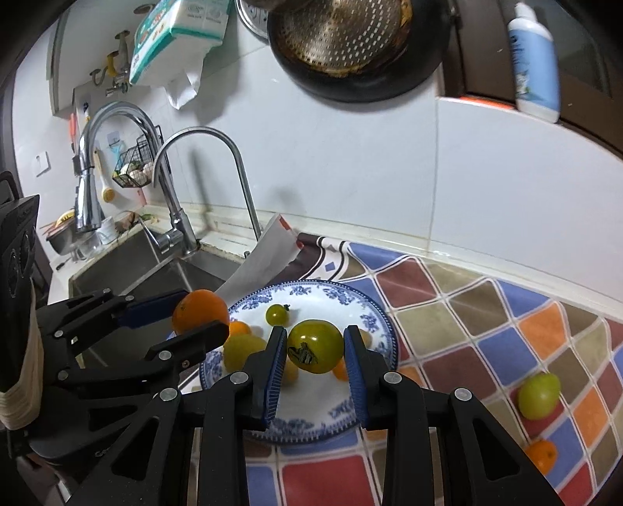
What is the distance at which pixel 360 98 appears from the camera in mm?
226

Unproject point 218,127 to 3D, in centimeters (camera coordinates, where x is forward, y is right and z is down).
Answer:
(38.2, -18.7, -27.0)

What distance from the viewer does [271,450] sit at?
0.547 feet

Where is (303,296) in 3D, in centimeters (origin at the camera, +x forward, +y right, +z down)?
(31.7, -1.5, 3.9)

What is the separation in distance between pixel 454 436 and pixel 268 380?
66 millimetres

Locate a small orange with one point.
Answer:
(542, 454)

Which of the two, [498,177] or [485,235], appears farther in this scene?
[485,235]

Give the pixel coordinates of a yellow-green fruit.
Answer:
(243, 350)

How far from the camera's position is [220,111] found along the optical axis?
35.7 cm

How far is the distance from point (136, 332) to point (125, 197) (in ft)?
2.49

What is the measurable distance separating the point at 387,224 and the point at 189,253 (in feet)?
1.46

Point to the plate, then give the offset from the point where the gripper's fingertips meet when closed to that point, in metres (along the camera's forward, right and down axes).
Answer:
(374, 315), offset (0.141, 0.068, 0.020)

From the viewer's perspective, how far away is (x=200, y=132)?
0.778 ft

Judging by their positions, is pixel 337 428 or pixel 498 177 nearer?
pixel 337 428

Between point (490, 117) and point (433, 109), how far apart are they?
0.07m

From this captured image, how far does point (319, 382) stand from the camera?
220 millimetres

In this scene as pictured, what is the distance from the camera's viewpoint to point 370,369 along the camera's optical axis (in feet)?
0.28

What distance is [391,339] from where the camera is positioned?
0.778ft

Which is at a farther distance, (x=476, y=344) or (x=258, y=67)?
(x=258, y=67)

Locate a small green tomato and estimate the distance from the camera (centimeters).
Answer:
(277, 314), 27.5 centimeters

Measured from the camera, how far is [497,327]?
231 millimetres
